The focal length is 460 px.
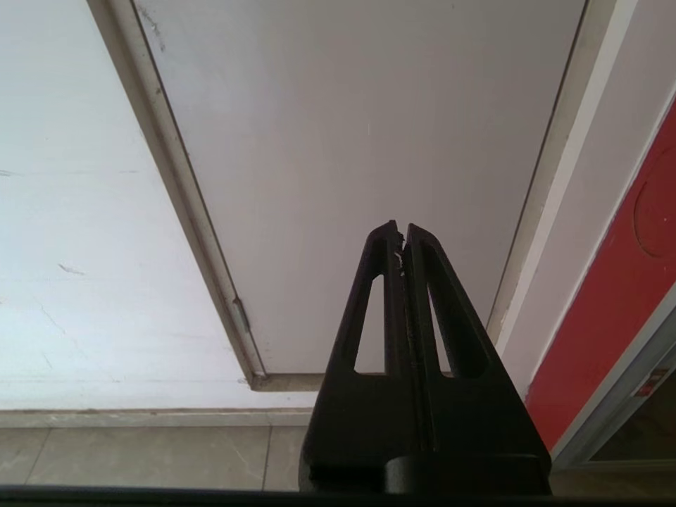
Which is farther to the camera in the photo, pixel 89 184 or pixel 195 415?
pixel 195 415

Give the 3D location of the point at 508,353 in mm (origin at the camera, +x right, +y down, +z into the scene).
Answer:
(326, 191, 859)

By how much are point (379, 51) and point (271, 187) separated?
0.761 ft

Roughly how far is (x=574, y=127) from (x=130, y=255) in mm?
635

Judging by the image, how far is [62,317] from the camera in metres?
0.807

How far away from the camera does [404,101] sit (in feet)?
1.762

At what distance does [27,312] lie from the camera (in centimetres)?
80.1

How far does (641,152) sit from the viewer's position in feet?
1.767

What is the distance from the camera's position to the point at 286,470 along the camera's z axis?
975mm

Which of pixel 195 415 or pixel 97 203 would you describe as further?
pixel 195 415

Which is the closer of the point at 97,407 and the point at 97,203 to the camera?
the point at 97,203

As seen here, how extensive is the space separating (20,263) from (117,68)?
39.3 cm

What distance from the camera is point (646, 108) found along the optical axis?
50.1 centimetres

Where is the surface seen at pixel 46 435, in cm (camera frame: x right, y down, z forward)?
(-66.6, 41.8, 106.8)

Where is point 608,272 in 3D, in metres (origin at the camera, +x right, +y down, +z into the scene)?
(0.376, 0.027, 0.618)

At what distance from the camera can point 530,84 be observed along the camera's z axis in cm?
52.0

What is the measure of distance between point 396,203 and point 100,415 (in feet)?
2.823

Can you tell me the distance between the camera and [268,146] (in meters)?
0.585

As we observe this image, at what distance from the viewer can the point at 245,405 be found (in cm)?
102.6

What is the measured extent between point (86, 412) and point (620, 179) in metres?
1.146

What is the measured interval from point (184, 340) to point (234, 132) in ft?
1.446
